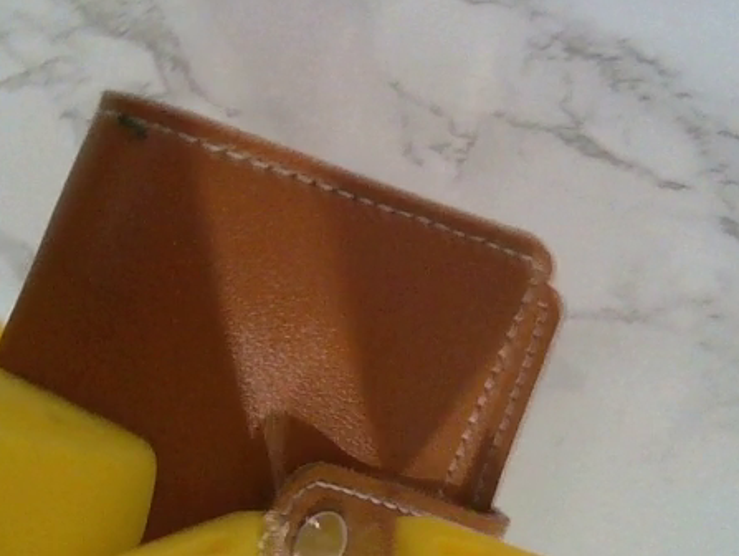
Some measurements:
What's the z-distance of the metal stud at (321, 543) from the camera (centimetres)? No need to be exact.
It's roughly 8 cm from the lens.
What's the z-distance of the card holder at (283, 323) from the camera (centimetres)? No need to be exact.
It's roughly 9 cm from the lens.
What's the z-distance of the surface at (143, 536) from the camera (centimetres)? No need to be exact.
It's roughly 8 cm from the lens.
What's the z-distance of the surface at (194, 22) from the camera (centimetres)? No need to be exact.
It's roughly 18 cm from the lens.
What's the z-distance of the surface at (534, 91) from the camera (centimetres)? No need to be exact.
It's roughly 16 cm from the lens.
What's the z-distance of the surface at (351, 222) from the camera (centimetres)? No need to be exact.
It's roughly 9 cm from the lens.
